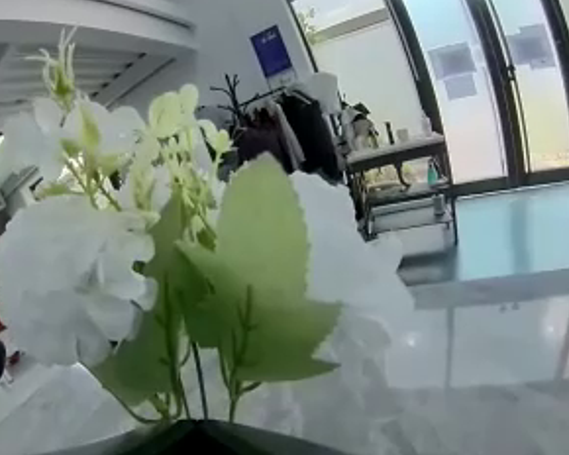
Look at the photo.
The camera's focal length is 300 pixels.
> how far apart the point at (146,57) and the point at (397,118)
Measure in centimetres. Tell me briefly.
~287 centimetres
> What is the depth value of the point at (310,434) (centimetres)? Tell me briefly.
27 centimetres from the camera.
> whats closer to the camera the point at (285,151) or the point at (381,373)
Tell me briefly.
The point at (381,373) sits closer.
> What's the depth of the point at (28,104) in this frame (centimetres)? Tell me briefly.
260 centimetres.
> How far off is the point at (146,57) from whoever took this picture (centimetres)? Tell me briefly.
Approximately 315 centimetres.
